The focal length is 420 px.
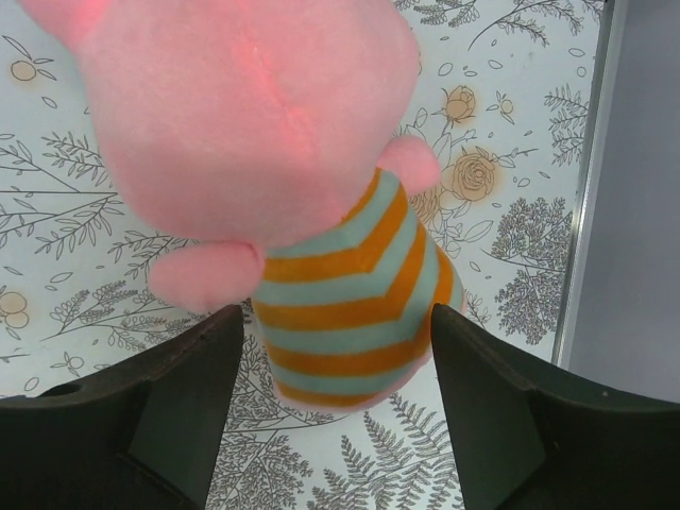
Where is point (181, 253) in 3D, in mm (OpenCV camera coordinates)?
(-61, -2, 160)

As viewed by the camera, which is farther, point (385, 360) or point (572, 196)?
point (572, 196)

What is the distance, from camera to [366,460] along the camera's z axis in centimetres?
23.7

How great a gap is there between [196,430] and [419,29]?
0.210 metres

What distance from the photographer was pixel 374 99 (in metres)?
0.130

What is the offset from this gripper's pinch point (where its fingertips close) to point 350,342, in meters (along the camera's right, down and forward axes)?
(0.005, 0.010, -0.001)

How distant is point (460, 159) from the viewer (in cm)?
22.9

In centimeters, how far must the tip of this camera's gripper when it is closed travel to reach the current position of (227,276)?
4.2

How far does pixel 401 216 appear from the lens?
0.156 m

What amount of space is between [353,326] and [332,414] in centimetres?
10.1

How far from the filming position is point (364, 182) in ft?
0.462

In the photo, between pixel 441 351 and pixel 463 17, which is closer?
pixel 441 351

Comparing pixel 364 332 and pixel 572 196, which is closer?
pixel 364 332

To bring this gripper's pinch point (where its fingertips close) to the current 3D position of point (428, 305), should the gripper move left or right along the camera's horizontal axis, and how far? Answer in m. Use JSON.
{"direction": "right", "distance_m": 0.035}

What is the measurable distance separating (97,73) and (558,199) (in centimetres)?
24.2

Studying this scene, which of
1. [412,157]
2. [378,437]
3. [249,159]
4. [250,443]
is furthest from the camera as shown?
[378,437]

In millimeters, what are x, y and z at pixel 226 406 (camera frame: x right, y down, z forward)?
(-34, 44, 126)

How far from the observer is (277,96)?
0.116m

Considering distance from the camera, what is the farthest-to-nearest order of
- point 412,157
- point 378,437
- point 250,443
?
point 378,437, point 250,443, point 412,157

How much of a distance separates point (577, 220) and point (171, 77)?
243 mm

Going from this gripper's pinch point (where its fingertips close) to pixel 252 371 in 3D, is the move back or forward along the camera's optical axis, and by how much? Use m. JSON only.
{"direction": "forward", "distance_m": 0.063}

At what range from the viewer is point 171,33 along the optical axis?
111 mm

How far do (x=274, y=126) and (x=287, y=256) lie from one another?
4.6 centimetres

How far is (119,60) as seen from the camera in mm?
114

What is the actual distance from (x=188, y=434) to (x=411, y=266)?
3.69 inches

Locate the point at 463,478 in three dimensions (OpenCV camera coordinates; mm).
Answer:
(32, 57, 107)

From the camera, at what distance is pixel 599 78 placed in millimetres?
250
